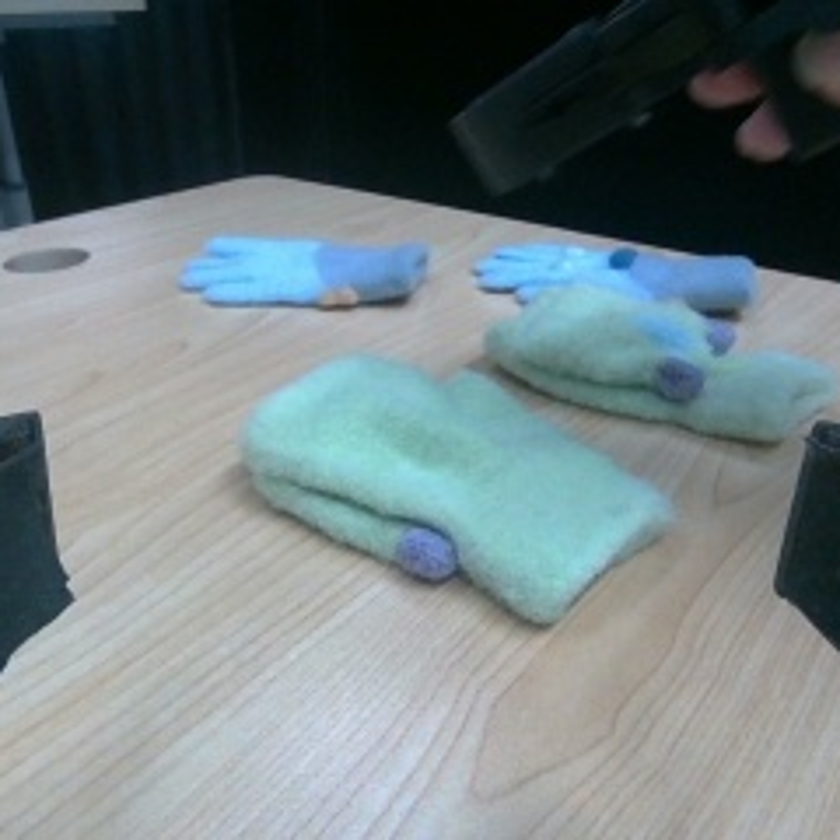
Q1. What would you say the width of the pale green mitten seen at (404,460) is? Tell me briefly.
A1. About 4.2in across.

